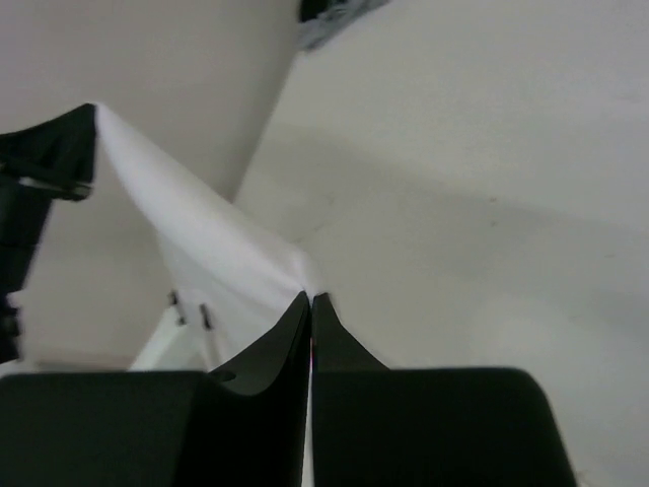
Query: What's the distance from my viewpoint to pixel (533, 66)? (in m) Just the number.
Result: 0.436
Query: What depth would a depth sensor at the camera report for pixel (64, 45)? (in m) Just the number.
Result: 0.623
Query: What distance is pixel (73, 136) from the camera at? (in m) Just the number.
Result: 0.383
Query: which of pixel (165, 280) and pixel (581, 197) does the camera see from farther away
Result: pixel (165, 280)
